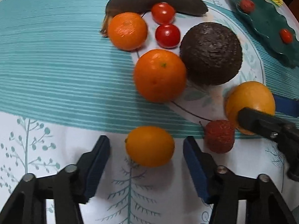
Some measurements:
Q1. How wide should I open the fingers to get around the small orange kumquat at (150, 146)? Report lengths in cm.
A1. 3.6

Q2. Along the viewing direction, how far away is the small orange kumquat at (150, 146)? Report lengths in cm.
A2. 10.1

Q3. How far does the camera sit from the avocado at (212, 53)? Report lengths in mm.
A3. 108

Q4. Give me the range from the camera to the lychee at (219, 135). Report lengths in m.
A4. 0.113

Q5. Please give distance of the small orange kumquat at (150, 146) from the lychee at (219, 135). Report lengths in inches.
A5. 2.3

